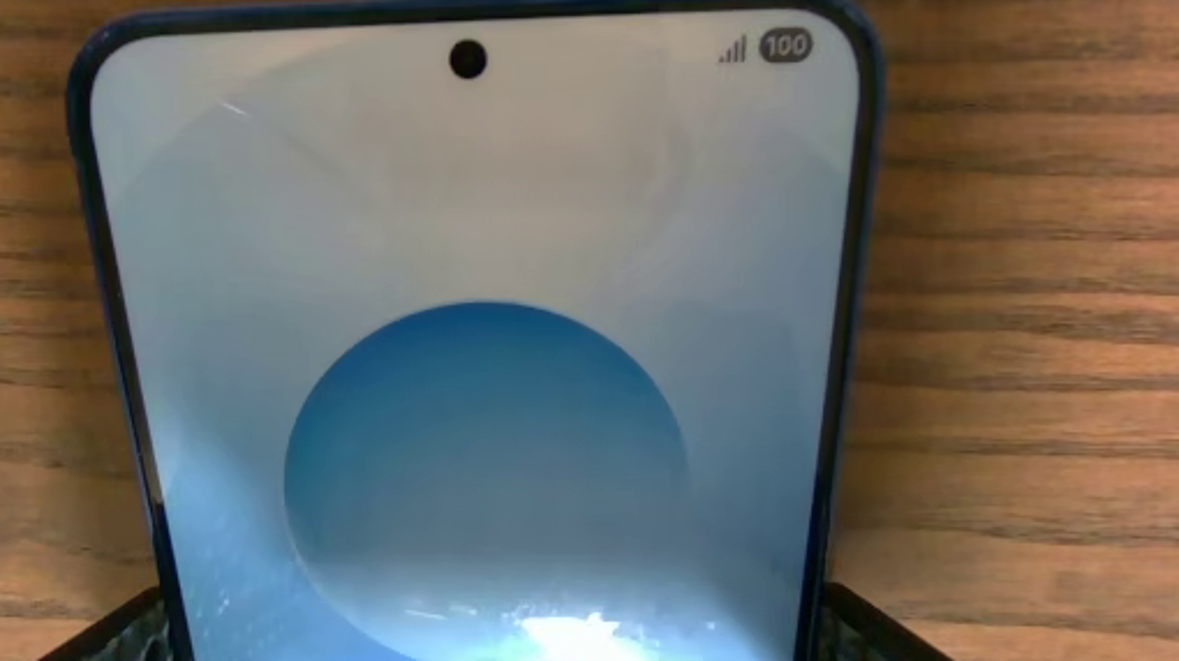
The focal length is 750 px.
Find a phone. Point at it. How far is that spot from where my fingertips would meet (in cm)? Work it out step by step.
Where the fingertips would meet: at (472, 634), depth ~ 9.5 cm
Phone: at (477, 216), depth ~ 7.2 cm
Ahead = object depth - fingertip depth = 7.2 - 9.5 = -2.3 cm
Right of the fingertips ~ 0.1 cm
Down from the fingertips ~ -4.8 cm
Total distance = sqrt(ahead**2 + right**2 + down**2) = sqrt((-2.3)**2 + 0.1**2 + (-4.8)**2) = 5.3 cm
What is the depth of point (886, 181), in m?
0.079
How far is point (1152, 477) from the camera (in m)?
0.090
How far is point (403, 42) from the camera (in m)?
0.067
